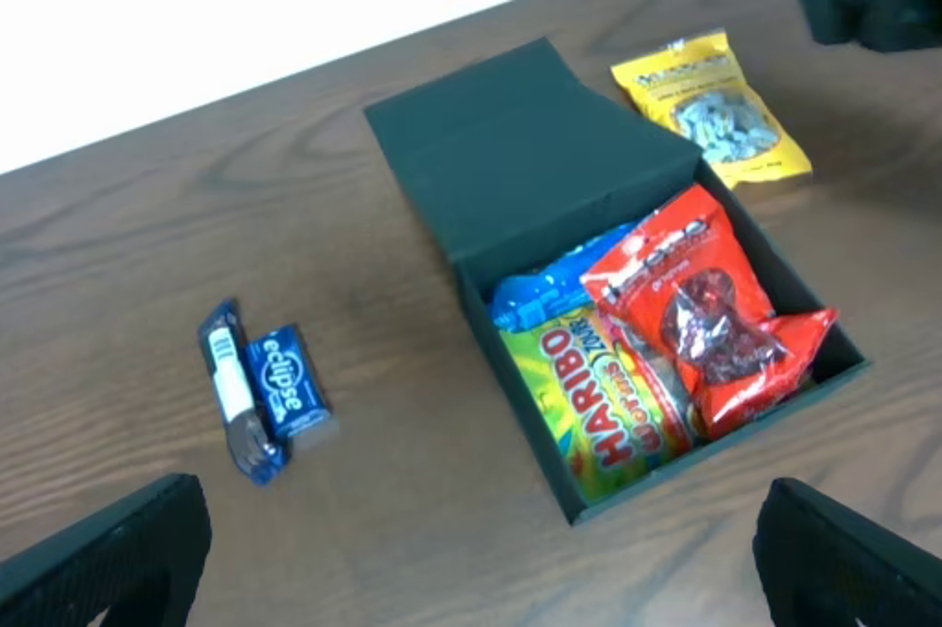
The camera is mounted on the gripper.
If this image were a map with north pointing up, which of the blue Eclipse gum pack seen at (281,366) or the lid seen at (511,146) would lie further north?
The lid
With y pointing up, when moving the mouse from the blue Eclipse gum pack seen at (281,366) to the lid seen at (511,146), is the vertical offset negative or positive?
Positive
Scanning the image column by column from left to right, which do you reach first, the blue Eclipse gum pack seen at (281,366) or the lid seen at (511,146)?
The blue Eclipse gum pack
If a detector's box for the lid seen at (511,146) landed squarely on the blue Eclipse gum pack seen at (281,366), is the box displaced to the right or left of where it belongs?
Left
